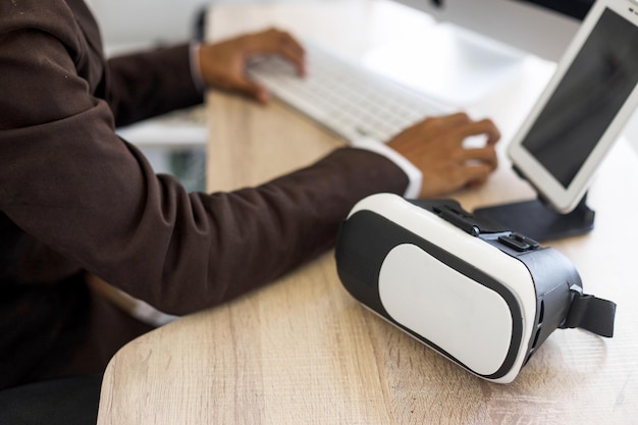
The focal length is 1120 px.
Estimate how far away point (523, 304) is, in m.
0.811
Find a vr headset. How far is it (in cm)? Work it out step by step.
Pixel: (462, 283)
Edge pixels: (339, 234), (610, 336)
Span in pixels = sqrt((610 - 339)^2 + (336 - 234)^2) = 290 px
Physical span ≈ 21.9 cm
Distance = focal length * physical span / span in pixels = 1120 * 21.9 / 290 = 84.6 cm
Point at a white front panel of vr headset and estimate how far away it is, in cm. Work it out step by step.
Pixel: (454, 300)
Edge pixels: (368, 198), (521, 365)
Span in pixels = sqrt((521 - 368)^2 + (365 - 198)^2) = 226 px
Physical span ≈ 17.0 cm
Distance = focal length * physical span / span in pixels = 1120 * 17.0 / 226 = 84.2 cm
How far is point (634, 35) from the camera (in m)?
0.916
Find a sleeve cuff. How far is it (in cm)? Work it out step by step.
Pixel: (396, 160)
Edge pixels: (361, 138), (420, 186)
Span in pixels = sqrt((420 - 361)^2 + (186 - 138)^2) = 76 px
Physical span ≈ 6.9 cm
Distance = focal length * physical span / span in pixels = 1120 * 6.9 / 76 = 101.7 cm
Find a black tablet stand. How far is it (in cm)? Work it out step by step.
Pixel: (540, 219)
Edge pixels: (474, 214), (593, 222)
Span in pixels = sqrt((593 - 474)^2 + (222 - 214)^2) = 119 px
Physical span ≈ 10.6 cm
Distance = focal length * physical span / span in pixels = 1120 * 10.6 / 119 = 99.8 cm
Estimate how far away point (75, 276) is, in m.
1.062
